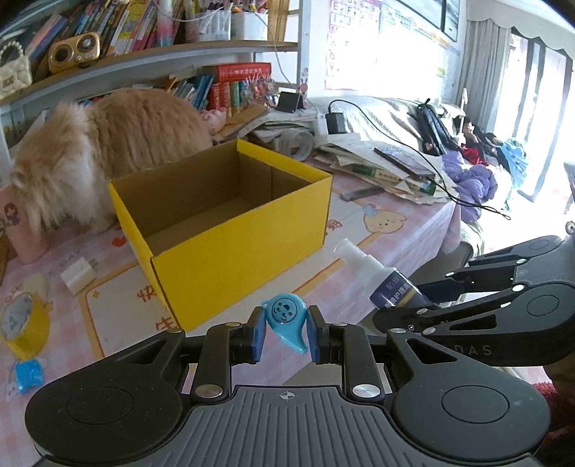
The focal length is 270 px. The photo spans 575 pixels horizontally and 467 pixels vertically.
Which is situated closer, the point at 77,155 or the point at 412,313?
the point at 412,313

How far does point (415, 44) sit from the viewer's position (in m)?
1.515

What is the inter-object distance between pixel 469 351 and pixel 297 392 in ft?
0.295

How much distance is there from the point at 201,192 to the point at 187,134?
11.0 cm

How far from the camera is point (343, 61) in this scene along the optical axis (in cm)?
124.2

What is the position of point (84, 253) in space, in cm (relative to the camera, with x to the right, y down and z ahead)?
(-36.0, 0.9, 37.4)

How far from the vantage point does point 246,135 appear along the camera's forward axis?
2.413ft

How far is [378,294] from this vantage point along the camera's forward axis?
0.619 feet

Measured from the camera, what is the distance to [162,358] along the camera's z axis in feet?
0.235

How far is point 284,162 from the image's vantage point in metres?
0.386

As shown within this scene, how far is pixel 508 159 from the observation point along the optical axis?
1.979 meters

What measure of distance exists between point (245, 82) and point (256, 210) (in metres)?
0.685

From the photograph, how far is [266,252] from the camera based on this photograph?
0.315 m

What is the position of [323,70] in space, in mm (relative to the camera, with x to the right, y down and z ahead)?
(181, -953, 1204)

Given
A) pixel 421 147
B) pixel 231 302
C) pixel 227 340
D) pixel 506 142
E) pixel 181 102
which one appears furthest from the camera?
pixel 506 142

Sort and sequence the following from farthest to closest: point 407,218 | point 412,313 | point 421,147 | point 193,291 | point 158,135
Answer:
1. point 421,147
2. point 407,218
3. point 158,135
4. point 193,291
5. point 412,313

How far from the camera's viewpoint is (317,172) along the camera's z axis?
346 millimetres

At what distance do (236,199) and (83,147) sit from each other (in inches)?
11.79

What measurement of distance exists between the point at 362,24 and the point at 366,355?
1.790 metres

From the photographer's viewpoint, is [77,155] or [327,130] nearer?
[77,155]

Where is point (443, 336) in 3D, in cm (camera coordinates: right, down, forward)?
(7.4, 4.2, 11.0)

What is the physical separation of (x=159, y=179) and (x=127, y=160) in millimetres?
66

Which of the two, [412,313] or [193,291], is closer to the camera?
[412,313]
